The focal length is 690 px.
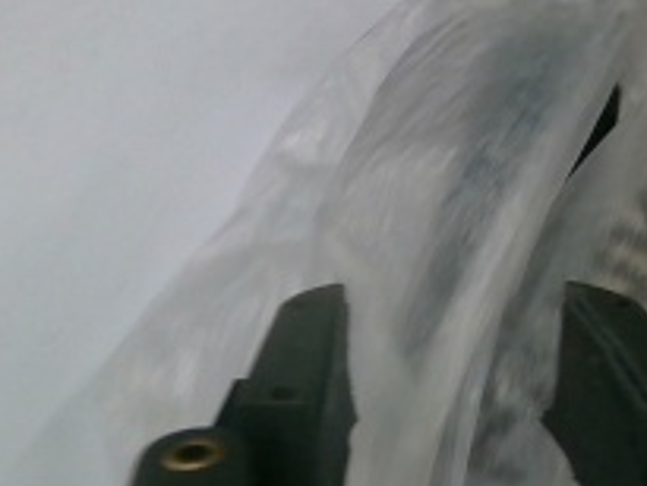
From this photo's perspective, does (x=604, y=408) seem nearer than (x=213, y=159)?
Yes

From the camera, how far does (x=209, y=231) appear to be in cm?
27.1

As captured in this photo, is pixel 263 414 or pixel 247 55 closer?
pixel 263 414

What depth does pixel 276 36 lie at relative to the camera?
14.15 inches

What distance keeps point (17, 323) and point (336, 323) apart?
18.3 centimetres

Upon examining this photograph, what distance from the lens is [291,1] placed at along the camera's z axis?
38.0 cm

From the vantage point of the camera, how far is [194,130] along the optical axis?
31.0cm

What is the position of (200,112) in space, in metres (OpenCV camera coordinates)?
(-0.054, -0.058, 0.319)

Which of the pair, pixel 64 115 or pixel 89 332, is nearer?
pixel 89 332

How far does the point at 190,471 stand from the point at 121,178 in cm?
23.8

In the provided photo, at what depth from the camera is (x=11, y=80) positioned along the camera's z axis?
331mm

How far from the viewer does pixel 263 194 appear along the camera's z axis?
282 mm

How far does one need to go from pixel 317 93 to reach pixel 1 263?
15.1 cm

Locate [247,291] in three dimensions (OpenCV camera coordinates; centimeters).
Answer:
(-2.6, 1.8, 24.8)

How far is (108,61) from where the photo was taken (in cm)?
34.2

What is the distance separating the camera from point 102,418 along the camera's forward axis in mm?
219
